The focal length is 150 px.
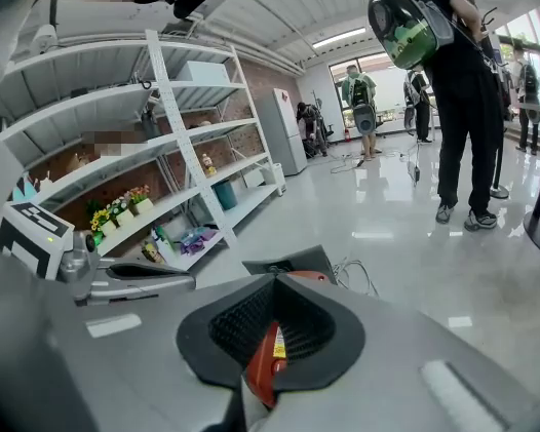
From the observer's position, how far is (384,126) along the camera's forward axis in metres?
3.492

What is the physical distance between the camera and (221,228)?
1248mm

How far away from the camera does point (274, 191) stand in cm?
218.6

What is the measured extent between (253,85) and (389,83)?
12.602 ft

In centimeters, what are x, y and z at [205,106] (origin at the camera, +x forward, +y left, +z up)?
(161.1, 82.7, 136.6)

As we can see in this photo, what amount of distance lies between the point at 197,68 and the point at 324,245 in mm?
1835

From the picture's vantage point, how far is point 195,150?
167.9 centimetres

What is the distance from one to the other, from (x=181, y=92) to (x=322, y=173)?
2083 mm

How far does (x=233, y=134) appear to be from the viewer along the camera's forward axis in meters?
2.171

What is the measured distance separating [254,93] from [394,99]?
396.5 centimetres

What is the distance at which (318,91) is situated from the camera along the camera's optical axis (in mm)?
3851

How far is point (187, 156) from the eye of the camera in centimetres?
99.7

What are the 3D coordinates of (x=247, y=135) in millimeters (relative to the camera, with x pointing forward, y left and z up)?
(2412, 384, 1349)

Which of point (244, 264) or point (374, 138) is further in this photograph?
point (374, 138)

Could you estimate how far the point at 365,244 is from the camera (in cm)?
85.4

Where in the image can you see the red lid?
[258, 365]

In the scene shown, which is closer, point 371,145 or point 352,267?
point 352,267
